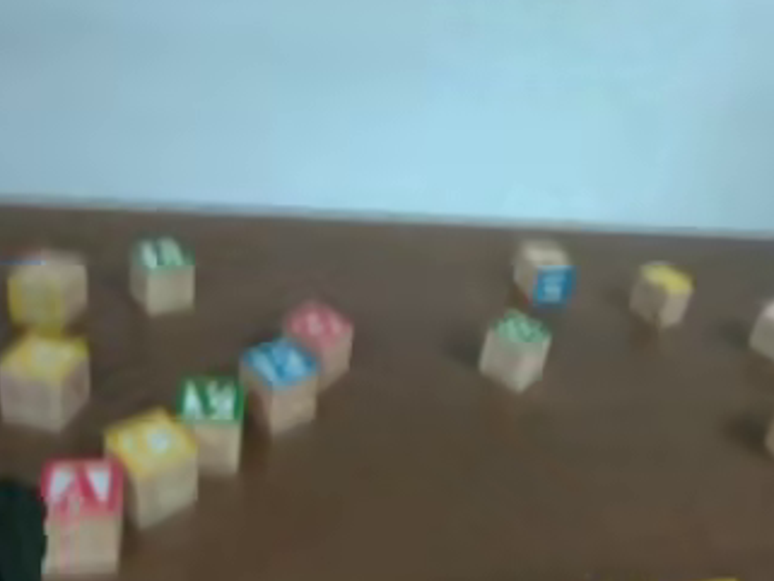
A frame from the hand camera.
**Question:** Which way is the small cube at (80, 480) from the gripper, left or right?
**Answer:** left

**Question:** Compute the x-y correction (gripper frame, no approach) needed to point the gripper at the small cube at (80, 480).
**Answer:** left 13.8 centimetres, down 15.2 centimetres

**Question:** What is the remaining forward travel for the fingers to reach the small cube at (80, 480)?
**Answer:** 16.5 centimetres

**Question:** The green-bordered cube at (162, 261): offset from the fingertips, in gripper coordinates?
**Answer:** left 16.2 centimetres, down 15.1 centimetres, forward 35.0 centimetres

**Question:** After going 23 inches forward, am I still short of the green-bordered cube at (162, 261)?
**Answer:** no

